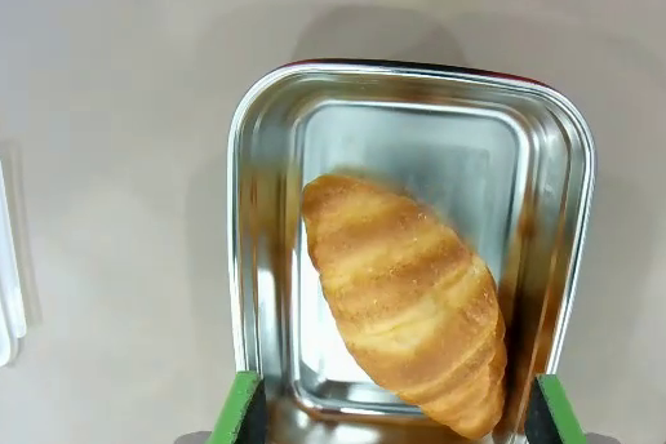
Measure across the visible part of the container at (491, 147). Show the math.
Physical size ≈ 12.8 cm
Edges: (230, 267), (572, 295)
Size in the image = √((572 - 230)² + (295 - 267)²) = 343 px
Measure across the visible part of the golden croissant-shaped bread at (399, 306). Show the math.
Physical size ≈ 6.6 cm
Edges: (339, 331), (488, 270)
Size in the image = √((488 - 339)² + (331 - 270)²) = 161 px
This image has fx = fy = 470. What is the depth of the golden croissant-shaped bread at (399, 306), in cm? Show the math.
Distance from the camera = focal length × physical size / size in the image = 470 × 6.6 / 161 = 19.3 cm
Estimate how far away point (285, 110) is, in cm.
17.9
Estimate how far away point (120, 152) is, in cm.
20.5
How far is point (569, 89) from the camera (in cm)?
19.4
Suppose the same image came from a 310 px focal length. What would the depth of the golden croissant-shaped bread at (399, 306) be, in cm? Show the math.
Distance from the camera = focal length × physical size / size in the image = 310 × 6.6 / 161 = 12.7 cm
